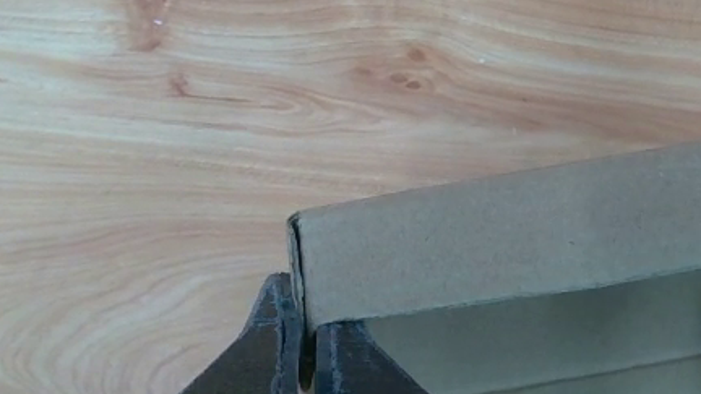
Input: Is the gap between the fingertips and the paper box at (581, 346) smaller than 4.8 centimetres? Write 1 for yes and 0 for no.
Output: 0
